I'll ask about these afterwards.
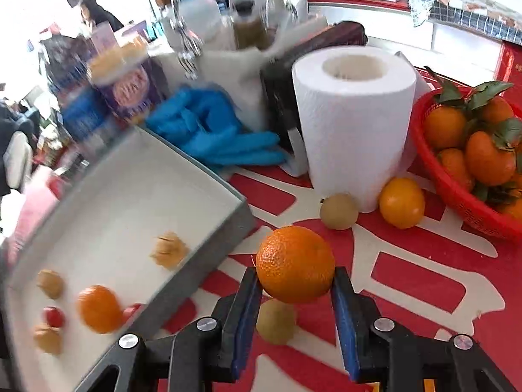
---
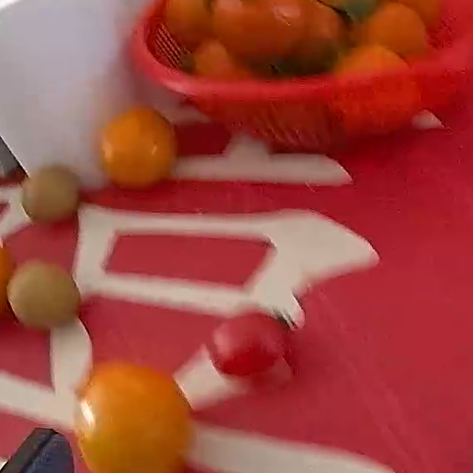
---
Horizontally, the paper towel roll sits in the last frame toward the left.
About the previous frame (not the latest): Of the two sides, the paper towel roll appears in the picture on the right.
